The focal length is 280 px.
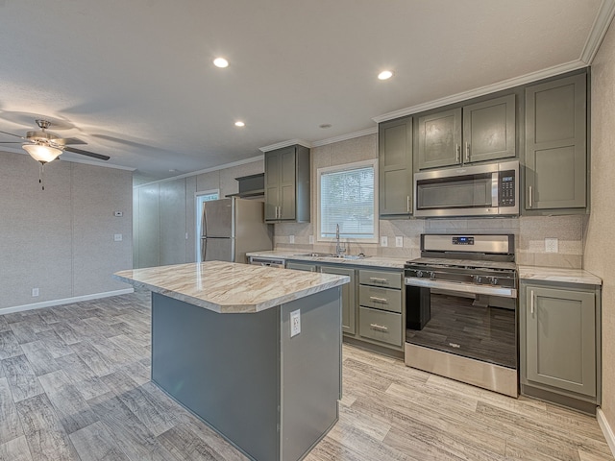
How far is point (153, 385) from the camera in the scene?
2354 millimetres

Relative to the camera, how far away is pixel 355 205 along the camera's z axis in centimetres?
376

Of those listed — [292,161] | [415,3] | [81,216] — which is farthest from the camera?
[81,216]

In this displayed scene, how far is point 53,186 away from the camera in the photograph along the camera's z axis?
4754mm

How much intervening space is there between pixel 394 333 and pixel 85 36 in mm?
3391

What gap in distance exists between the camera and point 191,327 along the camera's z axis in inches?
79.4

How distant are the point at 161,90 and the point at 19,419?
2.74 meters

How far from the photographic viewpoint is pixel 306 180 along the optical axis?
13.5ft

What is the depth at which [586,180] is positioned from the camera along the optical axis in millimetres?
2084

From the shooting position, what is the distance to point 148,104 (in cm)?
284

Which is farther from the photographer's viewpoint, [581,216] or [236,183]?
[236,183]

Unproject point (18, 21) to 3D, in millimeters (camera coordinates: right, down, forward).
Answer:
(-1756, -1271, 1700)

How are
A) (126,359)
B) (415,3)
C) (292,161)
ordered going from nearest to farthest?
(415,3), (126,359), (292,161)

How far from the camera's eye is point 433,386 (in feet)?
7.58

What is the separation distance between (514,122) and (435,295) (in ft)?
5.29

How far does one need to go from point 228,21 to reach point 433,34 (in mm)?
1314

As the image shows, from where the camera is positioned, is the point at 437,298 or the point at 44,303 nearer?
the point at 437,298

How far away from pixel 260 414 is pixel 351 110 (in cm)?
284

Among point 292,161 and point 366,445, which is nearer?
point 366,445

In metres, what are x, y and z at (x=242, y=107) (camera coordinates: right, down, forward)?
(-0.68, -1.29, 2.93)

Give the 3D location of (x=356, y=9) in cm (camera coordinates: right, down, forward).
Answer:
(29, -128, 162)

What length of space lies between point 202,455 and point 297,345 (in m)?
0.87

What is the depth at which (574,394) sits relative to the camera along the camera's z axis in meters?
1.95
